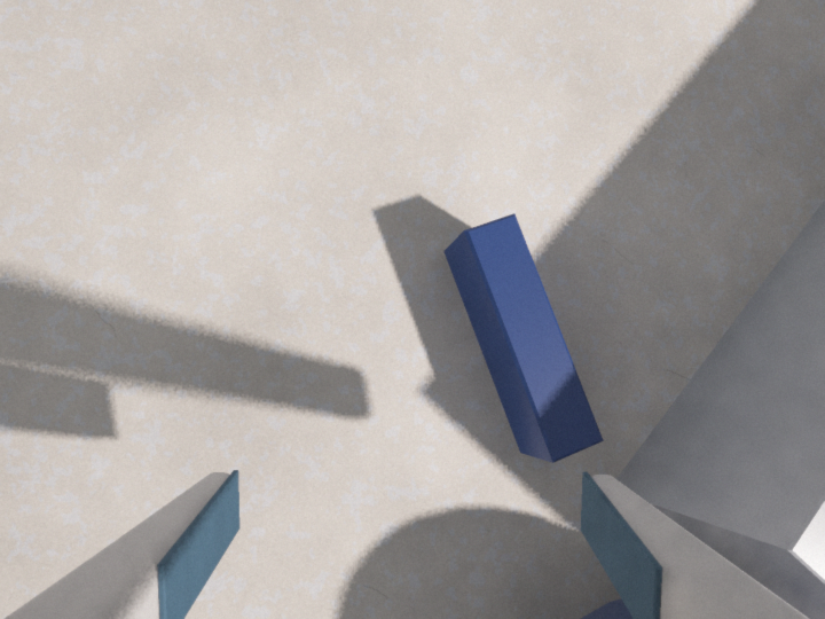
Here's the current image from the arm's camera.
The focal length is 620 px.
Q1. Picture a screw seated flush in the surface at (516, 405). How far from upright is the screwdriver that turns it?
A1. Approximately 90°

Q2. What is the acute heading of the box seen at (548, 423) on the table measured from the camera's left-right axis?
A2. Approximately 69°

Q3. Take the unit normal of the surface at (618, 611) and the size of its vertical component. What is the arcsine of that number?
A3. Approximately 7°

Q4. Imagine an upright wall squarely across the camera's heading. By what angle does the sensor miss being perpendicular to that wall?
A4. Approximately 12°

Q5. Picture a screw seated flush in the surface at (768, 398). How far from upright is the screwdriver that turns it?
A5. Approximately 90°

